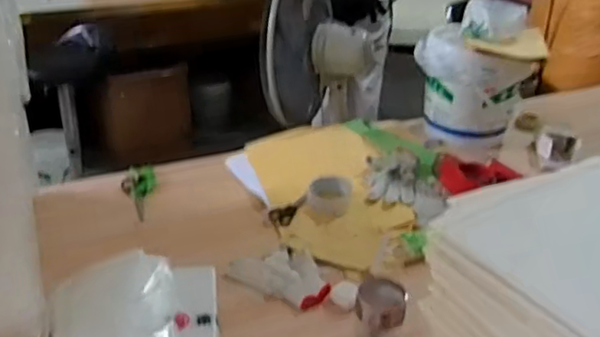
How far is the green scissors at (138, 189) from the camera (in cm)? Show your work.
Edges: (153, 167), (137, 213)
Actual size parallel to the image plane: about 10.5 cm
Size in the image = sqrt((153 - 137)^2 + (213 - 167)^2) = 49 px
Focal length: about 600 px
Depth = focal length * actual size / size in the image = 600 * 10.5 / 49 = 128.6 cm
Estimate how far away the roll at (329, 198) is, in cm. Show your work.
Edges: (306, 195), (352, 195)
Actual size parallel to the image plane: about 9.0 cm
Size in the image = 352 - 306 = 46 px
Depth = focal length * actual size / size in the image = 600 * 9.0 / 46 = 117.4 cm
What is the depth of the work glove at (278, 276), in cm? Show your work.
Edges: (235, 259), (323, 300)
Actual size parallel to the image plane: about 16.7 cm
Size in the image = sqrt((323 - 235)^2 + (300 - 259)^2) = 97 px
Depth = focal length * actual size / size in the image = 600 * 16.7 / 97 = 103.3 cm
